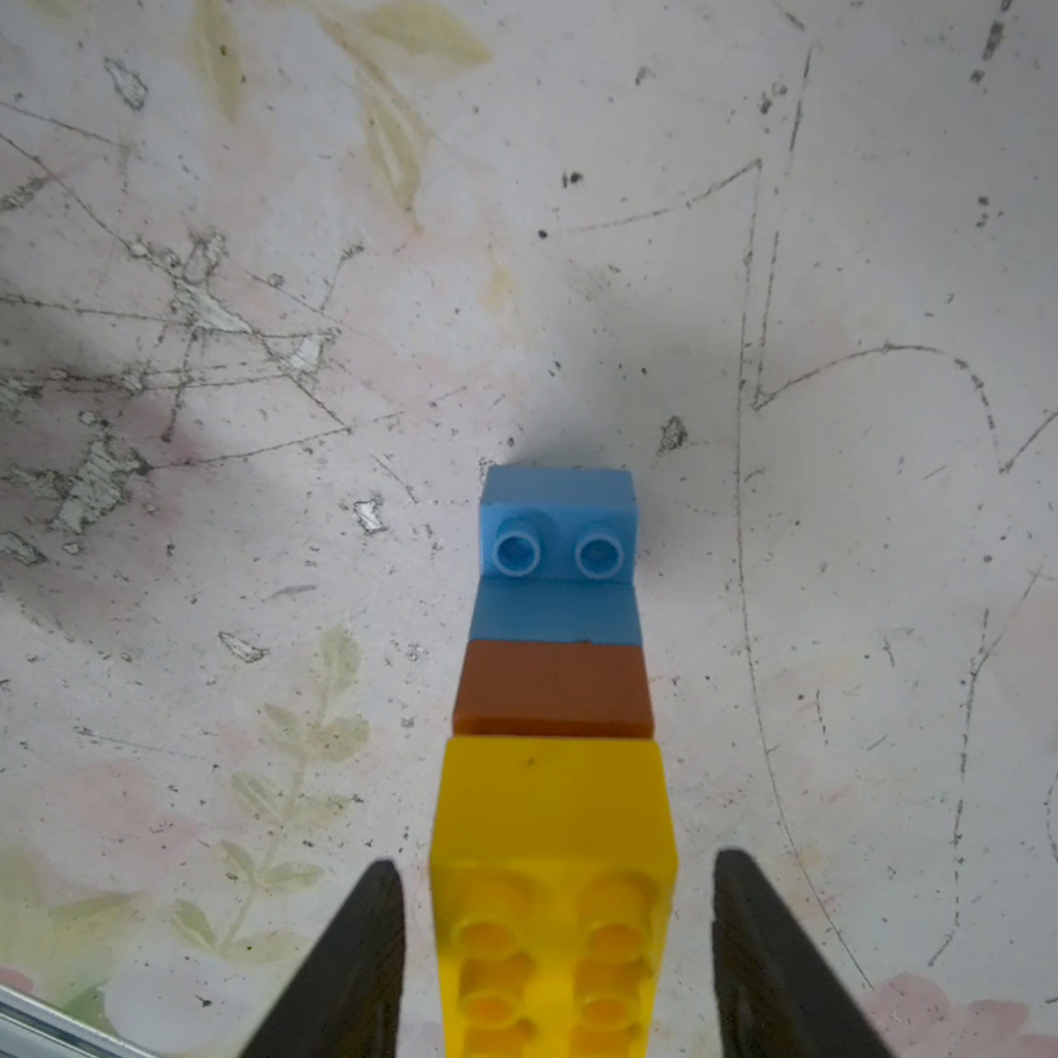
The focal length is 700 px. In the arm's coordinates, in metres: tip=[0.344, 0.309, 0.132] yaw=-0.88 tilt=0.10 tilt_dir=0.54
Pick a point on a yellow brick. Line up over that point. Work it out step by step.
Yellow brick: at (555, 818)
Where the gripper would land: (554, 901)
Gap right in the picture ≈ 0.000 m
Gap up in the picture ≈ 0.011 m
Picture right, in the arm's axes = (cos(yaw), sin(yaw)) = (cos(-0.88), sin(-0.88)) = (0.637, -0.771)
Picture up, in the arm's axes = (-sin(yaw), cos(yaw)) = (0.771, 0.637)
Move = gap right × picture right + gap up × picture up = 0.000 × (0.637, -0.771) + 0.011 × (0.771, 0.637) = (0.008, 0.007) m
New position = tip + move = (0.344, 0.309) + (0.008, 0.007) = (0.352, 0.316) m
Length of the move = √(0.008² + 0.007²) = 0.011 m
Lined up to begin with (within 0.02 m)? 0.011 < 0.02, so yes
